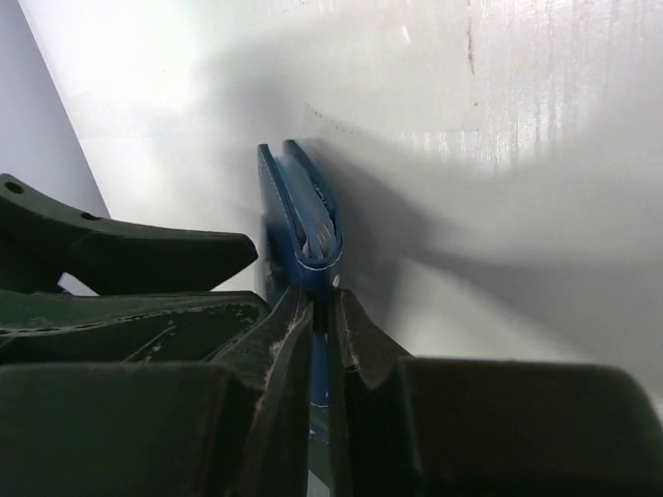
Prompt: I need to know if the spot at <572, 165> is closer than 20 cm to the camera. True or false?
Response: True.

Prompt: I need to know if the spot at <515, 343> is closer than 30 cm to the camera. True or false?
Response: True.

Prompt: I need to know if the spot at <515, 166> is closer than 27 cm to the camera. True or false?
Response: True.

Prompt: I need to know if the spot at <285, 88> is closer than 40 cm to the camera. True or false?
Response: True.

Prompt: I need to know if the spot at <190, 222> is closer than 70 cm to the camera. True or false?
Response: True.

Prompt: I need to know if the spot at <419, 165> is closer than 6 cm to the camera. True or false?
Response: False.

